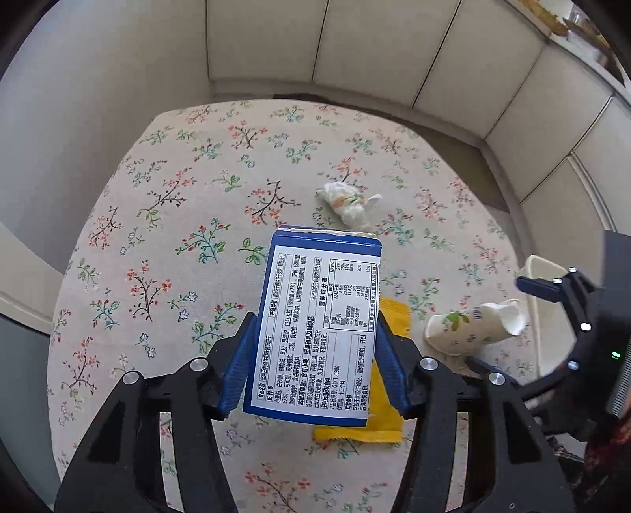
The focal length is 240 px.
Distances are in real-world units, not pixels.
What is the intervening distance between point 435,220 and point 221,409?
11.56 inches

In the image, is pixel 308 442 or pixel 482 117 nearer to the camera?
pixel 308 442

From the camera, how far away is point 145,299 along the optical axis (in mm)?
181

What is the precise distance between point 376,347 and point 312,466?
142 mm

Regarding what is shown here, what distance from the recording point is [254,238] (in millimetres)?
224

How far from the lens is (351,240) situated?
0.122 meters

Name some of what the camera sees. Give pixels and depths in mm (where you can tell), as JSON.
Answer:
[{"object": "white printed label", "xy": [316, 328], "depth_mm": 104}, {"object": "white bin", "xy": [552, 316]}]

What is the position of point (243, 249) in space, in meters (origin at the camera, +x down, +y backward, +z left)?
(-0.008, -0.218, 0.067)

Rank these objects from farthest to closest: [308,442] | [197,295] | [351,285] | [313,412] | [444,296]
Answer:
[444,296]
[197,295]
[308,442]
[351,285]
[313,412]

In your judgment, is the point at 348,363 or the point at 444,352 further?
the point at 444,352

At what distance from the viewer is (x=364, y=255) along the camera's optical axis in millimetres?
119

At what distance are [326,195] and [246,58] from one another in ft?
2.571

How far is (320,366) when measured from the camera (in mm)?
97

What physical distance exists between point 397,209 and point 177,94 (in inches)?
28.18

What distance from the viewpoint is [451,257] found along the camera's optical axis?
0.842 feet

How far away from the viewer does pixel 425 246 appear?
0.255m

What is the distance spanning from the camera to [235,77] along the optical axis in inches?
27.01

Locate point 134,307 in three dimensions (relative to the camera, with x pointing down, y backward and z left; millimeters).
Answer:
(45, -174, 165)
